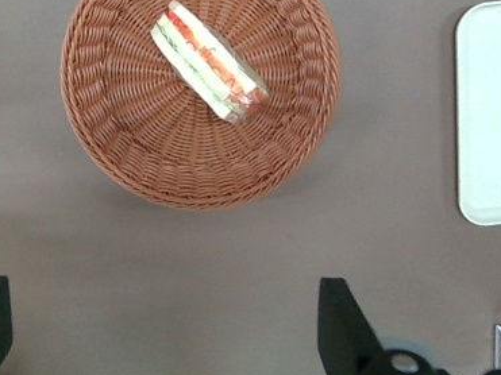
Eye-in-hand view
Going by the photo, to move the sandwich at 207,62 to where the basket at 110,124 is, would you go right or left?
A: left
B: right
Answer:
A
Tell me whether the basket at 110,124 needs to go down or up in the image to reach the sandwich at 207,62.
A: up
B: down
Answer:
A
